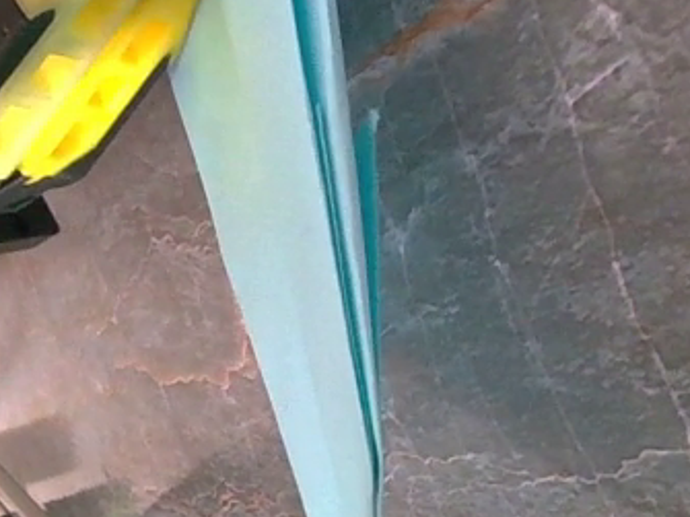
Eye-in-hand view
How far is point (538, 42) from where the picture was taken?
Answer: Approximately 10.0 centimetres.
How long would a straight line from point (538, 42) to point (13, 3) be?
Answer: Approximately 6.6 centimetres.
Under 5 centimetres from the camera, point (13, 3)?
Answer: Nope.
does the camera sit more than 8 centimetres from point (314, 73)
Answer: Yep.
